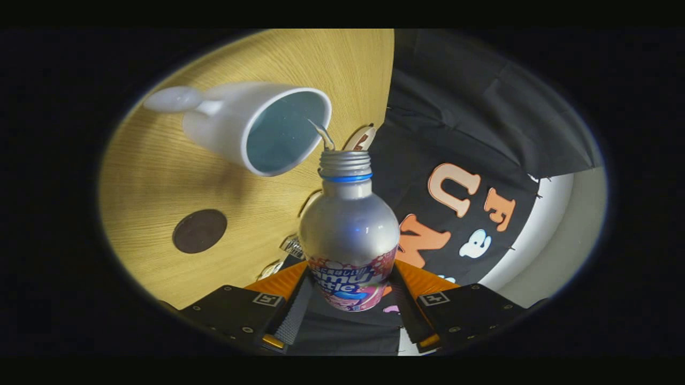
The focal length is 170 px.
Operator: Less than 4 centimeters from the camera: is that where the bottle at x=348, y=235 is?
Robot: No.
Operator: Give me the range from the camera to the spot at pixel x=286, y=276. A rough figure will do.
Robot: ~11 centimeters.
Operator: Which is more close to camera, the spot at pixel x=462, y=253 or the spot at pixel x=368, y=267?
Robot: The spot at pixel x=368, y=267.
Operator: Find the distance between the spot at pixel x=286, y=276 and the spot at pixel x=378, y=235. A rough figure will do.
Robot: ~8 centimeters.
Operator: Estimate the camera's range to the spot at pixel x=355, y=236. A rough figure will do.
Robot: ~9 centimeters.
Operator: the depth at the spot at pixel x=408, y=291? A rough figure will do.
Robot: ~9 centimeters.
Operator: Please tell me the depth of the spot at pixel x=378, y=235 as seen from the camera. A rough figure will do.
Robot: ~9 centimeters.
